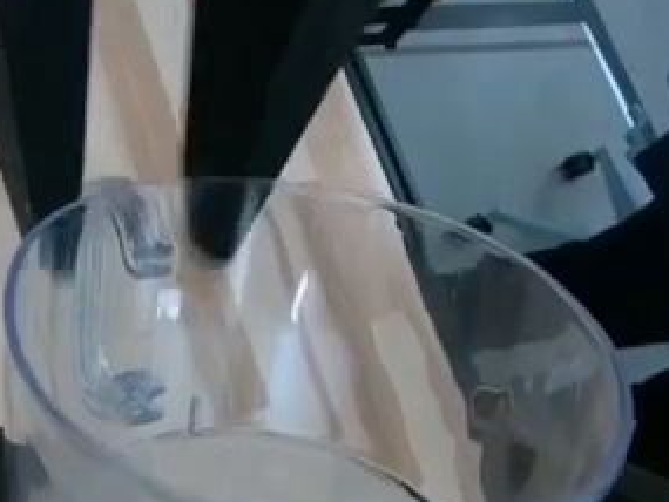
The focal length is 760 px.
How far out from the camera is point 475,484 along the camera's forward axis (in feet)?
0.373

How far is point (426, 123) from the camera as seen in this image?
1941 millimetres

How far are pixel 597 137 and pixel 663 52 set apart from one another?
1.476ft

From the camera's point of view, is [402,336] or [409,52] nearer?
[402,336]

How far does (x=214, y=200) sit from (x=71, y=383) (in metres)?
0.036

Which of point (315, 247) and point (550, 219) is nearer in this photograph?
point (315, 247)

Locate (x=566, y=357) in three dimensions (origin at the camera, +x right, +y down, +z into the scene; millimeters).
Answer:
(29, 14, 103)

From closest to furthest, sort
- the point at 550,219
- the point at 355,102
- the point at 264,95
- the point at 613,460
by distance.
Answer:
the point at 613,460 → the point at 264,95 → the point at 355,102 → the point at 550,219

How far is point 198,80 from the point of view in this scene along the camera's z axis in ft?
0.410

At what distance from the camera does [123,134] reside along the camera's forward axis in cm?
47.1

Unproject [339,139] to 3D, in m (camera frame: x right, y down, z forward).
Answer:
(0.000, -0.077, 0.552)

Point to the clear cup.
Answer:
(306,479)

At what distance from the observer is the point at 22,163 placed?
9.5 cm

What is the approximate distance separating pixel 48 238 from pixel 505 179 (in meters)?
1.948

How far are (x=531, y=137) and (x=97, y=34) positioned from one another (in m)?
1.727

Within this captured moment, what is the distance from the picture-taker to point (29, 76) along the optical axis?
90 millimetres

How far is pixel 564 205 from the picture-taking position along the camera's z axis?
204.3 cm

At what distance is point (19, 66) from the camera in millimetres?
89
